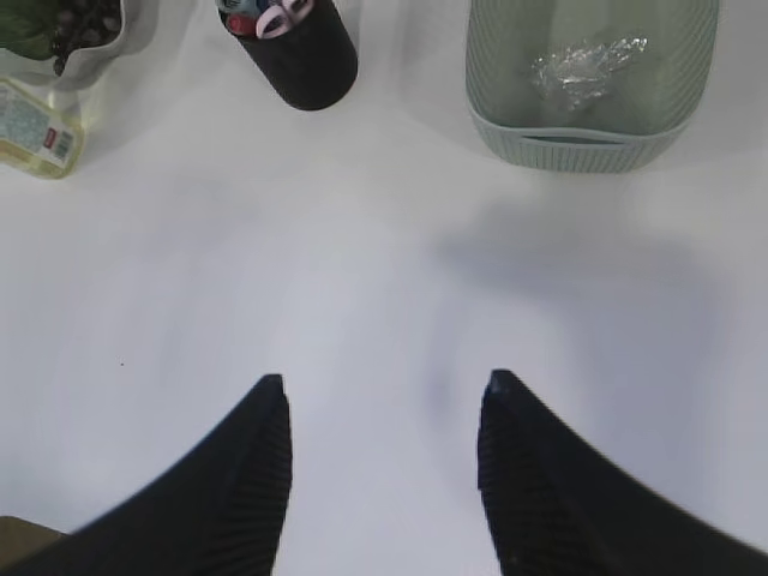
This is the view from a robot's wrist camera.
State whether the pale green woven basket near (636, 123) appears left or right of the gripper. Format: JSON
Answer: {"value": "right"}
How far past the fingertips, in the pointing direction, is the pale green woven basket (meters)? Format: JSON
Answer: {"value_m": 0.351}
